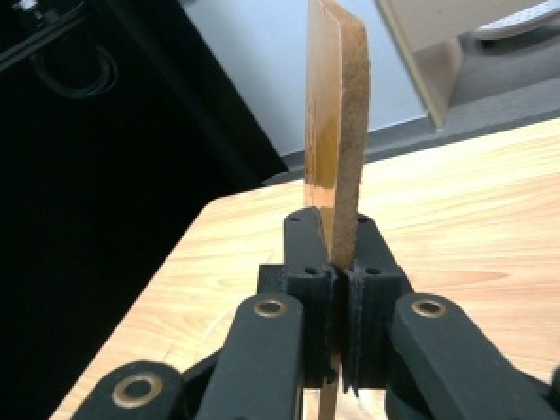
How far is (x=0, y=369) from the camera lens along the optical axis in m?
1.156

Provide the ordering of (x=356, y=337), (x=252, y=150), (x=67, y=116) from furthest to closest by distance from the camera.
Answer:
(x=252, y=150) → (x=67, y=116) → (x=356, y=337)

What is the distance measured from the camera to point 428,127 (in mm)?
1578

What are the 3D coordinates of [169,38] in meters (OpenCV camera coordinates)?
(-0.389, -0.605, 1.464)

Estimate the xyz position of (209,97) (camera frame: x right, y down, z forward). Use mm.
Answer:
(-269, -430, 1579)

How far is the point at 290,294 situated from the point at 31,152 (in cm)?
144.0

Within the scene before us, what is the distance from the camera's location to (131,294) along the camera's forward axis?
4.936 ft

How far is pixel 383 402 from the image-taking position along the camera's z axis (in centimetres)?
26.7

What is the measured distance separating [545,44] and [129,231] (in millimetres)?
1729

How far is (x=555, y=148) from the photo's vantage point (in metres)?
0.356

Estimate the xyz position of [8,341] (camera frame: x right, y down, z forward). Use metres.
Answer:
(-0.772, 0.375, 1.176)

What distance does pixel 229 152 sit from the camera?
65.60 inches

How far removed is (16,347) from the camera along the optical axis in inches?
46.89

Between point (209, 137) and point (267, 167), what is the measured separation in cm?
28.1

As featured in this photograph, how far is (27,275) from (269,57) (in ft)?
3.750

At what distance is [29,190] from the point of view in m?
1.265

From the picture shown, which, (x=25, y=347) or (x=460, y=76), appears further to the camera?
(x=460, y=76)

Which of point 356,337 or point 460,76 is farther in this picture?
point 460,76

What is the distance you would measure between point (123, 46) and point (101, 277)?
0.803 m

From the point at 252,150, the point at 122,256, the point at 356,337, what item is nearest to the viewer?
the point at 356,337

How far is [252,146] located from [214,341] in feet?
4.335

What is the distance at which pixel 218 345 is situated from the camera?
0.419m

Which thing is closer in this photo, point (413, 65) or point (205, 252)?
point (205, 252)
